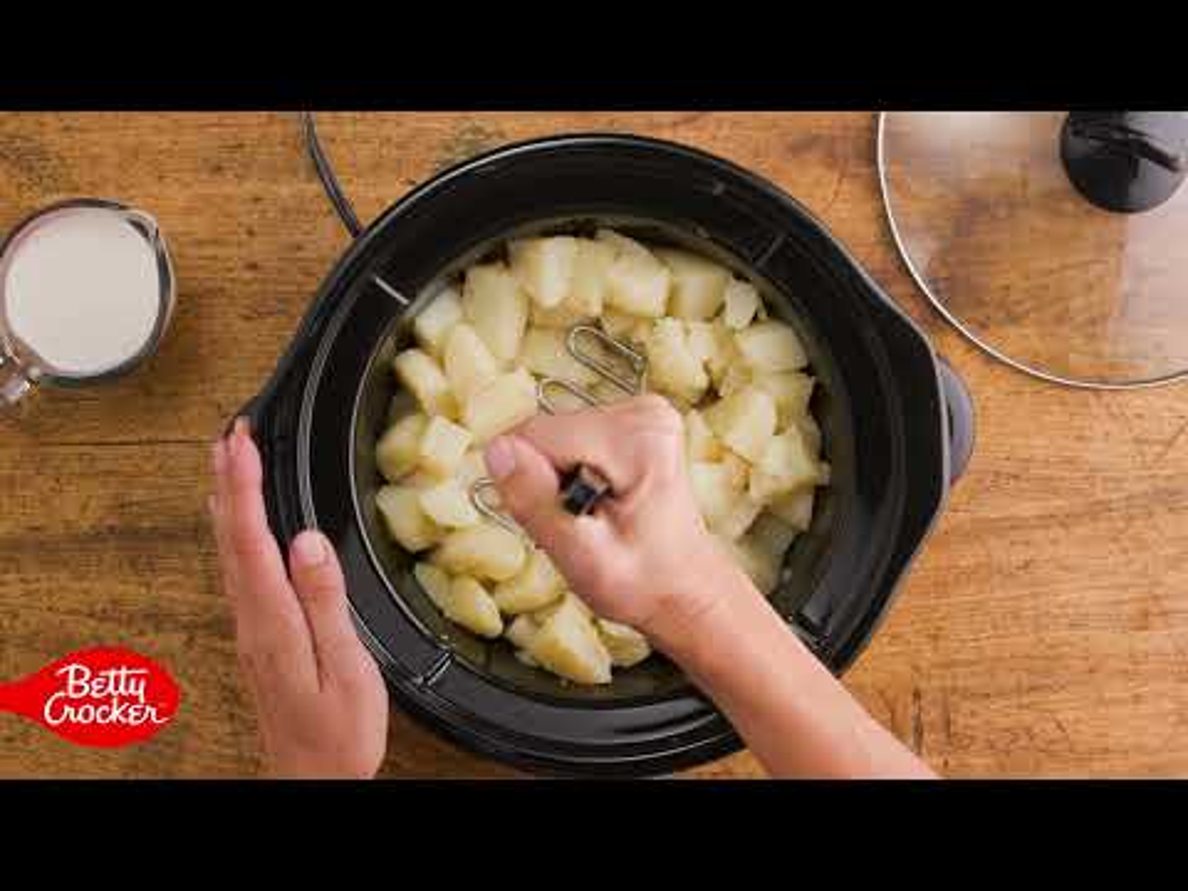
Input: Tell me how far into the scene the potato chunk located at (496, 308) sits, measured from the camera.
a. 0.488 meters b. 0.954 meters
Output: b. 0.954 meters
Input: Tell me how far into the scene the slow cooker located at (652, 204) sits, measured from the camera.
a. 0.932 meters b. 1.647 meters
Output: a. 0.932 meters
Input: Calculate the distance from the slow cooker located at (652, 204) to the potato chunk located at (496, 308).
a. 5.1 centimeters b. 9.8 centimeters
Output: b. 9.8 centimeters
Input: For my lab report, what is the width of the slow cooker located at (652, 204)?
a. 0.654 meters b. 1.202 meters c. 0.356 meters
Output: c. 0.356 meters
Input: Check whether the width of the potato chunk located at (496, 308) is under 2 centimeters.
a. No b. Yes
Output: a. No
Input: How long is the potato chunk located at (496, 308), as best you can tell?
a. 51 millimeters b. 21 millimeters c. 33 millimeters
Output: a. 51 millimeters
